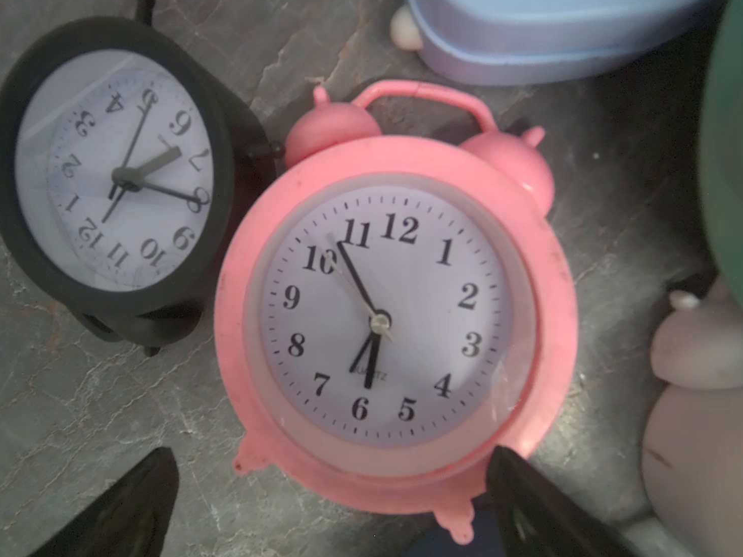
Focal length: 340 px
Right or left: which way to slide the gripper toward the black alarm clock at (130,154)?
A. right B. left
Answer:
B
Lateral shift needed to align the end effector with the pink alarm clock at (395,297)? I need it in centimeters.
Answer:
right by 1.8 centimeters
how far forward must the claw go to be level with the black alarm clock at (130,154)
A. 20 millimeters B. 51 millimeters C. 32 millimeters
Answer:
B
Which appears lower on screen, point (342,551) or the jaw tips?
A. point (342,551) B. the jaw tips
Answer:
A
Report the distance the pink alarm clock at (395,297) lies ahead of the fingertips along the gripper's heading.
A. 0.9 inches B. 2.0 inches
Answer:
A
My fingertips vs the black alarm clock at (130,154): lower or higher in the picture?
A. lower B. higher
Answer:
A
